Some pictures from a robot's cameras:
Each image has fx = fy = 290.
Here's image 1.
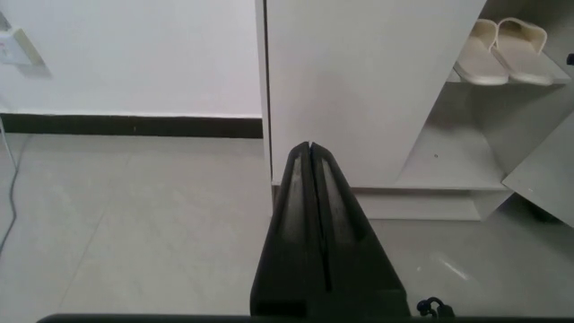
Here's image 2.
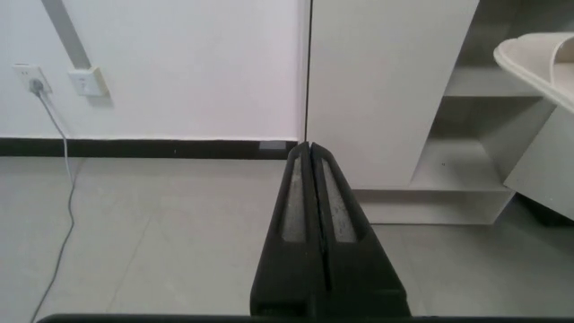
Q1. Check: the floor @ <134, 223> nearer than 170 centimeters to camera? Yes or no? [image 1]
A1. yes

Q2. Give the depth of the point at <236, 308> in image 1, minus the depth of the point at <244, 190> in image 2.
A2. -29.6 centimeters

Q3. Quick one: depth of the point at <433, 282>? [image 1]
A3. ~62.3 centimeters

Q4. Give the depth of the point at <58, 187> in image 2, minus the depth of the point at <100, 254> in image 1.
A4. 23.4 centimeters

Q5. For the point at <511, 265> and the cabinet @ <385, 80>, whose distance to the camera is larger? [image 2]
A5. the point at <511, 265>

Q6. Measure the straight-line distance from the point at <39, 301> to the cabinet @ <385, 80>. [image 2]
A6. ~86.2 centimeters

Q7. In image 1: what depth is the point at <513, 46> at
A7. ~51.4 centimeters

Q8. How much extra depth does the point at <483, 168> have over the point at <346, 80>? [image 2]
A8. ~21.9 centimeters

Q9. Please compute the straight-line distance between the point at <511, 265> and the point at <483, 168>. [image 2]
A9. ~24.6 centimeters

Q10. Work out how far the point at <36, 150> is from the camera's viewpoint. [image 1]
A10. ~80.7 centimeters

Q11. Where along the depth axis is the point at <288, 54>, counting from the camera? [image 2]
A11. ~75.8 centimeters

